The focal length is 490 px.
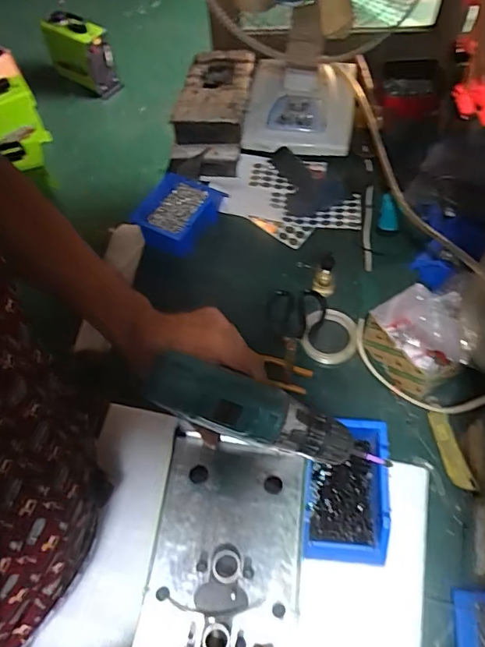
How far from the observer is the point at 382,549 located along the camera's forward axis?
63.9 centimetres

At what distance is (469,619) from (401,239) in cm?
61.8

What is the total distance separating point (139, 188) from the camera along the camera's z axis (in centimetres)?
188.2

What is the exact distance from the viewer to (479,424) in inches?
27.68

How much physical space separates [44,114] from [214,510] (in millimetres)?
1977

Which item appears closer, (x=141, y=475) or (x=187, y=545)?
(x=187, y=545)

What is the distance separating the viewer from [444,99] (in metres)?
1.096

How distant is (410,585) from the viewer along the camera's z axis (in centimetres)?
65.3

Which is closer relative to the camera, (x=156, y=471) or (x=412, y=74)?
(x=156, y=471)

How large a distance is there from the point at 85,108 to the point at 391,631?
203.8 cm

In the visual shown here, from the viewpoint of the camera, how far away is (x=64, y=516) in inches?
15.77

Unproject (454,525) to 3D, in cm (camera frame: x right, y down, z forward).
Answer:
(30.3, 28.8, 69.4)

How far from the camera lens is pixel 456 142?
3.105ft

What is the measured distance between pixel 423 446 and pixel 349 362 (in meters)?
0.173

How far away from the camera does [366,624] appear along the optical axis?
63.8cm

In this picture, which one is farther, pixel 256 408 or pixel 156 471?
pixel 156 471

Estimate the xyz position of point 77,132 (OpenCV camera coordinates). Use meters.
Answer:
(-0.671, -0.775, 1.977)

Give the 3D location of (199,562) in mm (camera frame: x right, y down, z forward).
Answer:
(-41, 224, 456)

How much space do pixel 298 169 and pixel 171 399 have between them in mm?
743

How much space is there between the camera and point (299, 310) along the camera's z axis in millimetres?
885

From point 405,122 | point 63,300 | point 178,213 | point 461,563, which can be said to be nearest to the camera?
point 63,300

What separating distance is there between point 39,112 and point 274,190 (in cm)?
146.3

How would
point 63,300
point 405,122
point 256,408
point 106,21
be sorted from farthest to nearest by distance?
point 106,21, point 405,122, point 63,300, point 256,408
